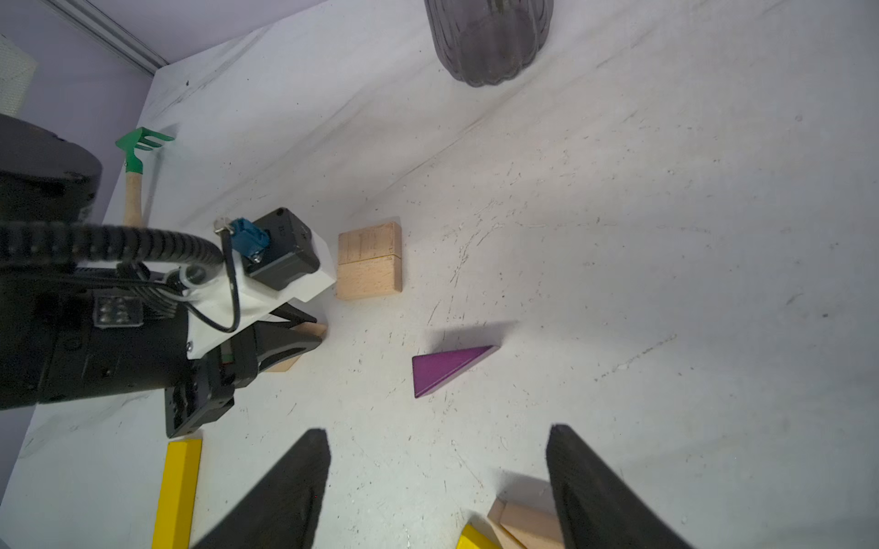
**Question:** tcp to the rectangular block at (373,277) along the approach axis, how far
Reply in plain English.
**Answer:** About 176 millimetres.

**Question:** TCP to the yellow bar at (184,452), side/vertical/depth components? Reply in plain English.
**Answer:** The fingertips need to go 248 millimetres left, 198 millimetres down and 132 millimetres forward.

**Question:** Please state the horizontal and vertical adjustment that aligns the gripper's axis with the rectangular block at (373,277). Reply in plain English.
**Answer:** Aligning the claw with the rectangular block at (373,277) in the gripper's own frame takes 55 millimetres left and 38 millimetres down.

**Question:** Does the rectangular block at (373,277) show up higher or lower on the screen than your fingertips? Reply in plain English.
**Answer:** In the shot, the rectangular block at (373,277) appears higher than the fingertips.

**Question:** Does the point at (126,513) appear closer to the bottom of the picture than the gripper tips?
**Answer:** Yep.

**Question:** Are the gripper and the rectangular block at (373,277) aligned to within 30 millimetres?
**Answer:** nope

